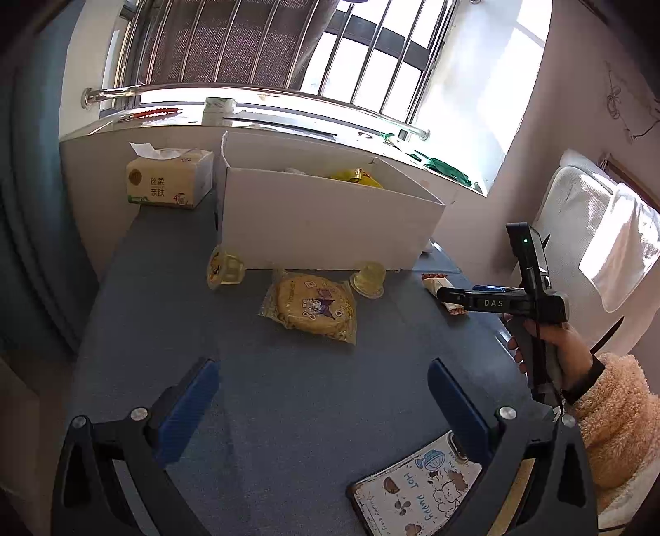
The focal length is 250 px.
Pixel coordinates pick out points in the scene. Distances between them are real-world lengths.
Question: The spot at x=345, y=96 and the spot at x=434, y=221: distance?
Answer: 73.7 cm

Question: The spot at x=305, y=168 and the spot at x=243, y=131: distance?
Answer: 14.7 cm

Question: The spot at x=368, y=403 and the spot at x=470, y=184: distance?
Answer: 79.7 cm

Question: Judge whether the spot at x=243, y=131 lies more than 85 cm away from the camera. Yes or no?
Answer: no

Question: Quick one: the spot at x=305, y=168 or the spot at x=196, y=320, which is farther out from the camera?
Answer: the spot at x=305, y=168

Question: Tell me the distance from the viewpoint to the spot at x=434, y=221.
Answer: 32.3 cm

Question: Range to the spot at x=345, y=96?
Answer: 73.9 cm

